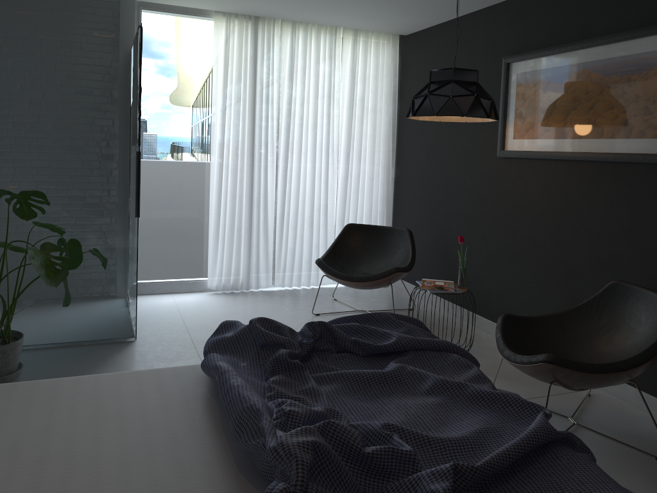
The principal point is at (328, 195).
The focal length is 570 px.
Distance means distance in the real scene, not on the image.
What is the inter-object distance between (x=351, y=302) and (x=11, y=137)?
2947 millimetres

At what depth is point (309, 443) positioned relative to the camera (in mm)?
1249

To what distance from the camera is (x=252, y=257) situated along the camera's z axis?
527cm

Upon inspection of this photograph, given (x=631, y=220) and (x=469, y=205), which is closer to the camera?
(x=631, y=220)

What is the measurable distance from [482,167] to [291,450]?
350cm

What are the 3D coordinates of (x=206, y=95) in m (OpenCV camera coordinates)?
(-1.09, -0.90, 5.08)

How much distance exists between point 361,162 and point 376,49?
1102mm

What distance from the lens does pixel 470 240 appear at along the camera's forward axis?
452 centimetres

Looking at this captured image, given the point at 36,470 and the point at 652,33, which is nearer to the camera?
the point at 36,470

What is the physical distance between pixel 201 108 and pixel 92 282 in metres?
1.98

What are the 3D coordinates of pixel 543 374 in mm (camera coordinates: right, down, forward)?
(983, 818, 2595)

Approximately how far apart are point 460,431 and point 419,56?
13.7 ft

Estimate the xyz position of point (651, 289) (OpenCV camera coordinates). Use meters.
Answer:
(1.73, 0.50, 3.03)

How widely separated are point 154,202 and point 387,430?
151 inches

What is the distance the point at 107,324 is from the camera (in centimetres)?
375

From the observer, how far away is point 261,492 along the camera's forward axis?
147 cm

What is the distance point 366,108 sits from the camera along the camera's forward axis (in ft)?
18.2

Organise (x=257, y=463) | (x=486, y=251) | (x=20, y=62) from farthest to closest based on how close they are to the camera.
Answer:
(x=486, y=251) → (x=20, y=62) → (x=257, y=463)

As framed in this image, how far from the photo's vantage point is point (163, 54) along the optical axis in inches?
194

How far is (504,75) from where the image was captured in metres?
4.09

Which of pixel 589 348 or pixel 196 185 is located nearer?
pixel 589 348

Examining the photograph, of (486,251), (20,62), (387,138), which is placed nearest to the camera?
(20,62)

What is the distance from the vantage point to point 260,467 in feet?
4.89
